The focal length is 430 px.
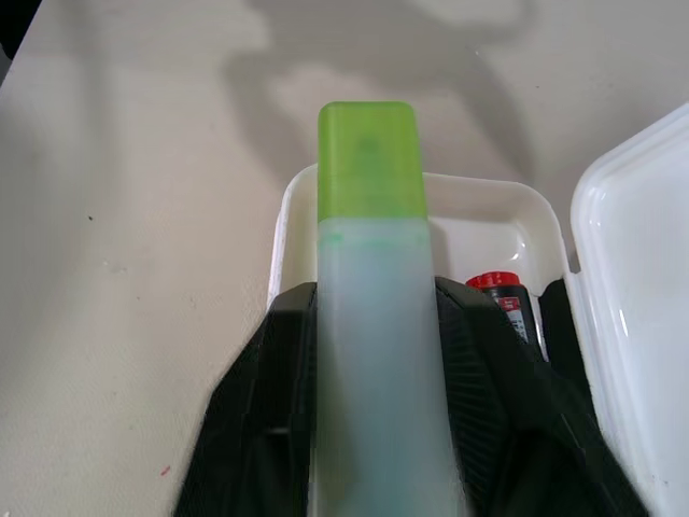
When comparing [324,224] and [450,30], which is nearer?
[324,224]

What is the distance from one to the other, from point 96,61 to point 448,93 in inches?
5.29

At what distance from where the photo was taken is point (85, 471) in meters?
0.107

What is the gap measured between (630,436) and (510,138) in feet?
0.355

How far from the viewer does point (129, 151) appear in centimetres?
14.3

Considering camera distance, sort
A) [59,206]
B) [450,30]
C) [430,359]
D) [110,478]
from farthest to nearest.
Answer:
[450,30] > [59,206] > [110,478] > [430,359]

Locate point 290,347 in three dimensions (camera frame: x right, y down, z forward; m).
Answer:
(-0.008, 0.015, 0.070)

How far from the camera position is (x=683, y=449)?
4.01 inches

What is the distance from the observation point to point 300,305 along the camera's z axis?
3.34 inches

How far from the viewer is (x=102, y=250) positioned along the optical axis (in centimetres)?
12.8

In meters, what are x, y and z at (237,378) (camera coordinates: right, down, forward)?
(-0.016, 0.019, 0.066)

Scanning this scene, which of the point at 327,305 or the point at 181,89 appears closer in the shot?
the point at 327,305

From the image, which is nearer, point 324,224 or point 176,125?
point 324,224

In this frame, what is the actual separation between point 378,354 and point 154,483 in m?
0.071

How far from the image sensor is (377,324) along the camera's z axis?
0.084 meters

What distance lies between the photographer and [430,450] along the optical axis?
7.7cm

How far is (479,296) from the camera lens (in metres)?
0.083

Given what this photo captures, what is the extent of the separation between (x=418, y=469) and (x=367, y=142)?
0.070m

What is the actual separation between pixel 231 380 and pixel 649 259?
0.118m

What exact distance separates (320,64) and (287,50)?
0.047ft

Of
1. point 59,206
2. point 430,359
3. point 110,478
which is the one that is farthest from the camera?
point 59,206

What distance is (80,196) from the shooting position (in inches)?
5.29

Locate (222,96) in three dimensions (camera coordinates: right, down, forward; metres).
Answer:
(-0.043, -0.060, 0.155)
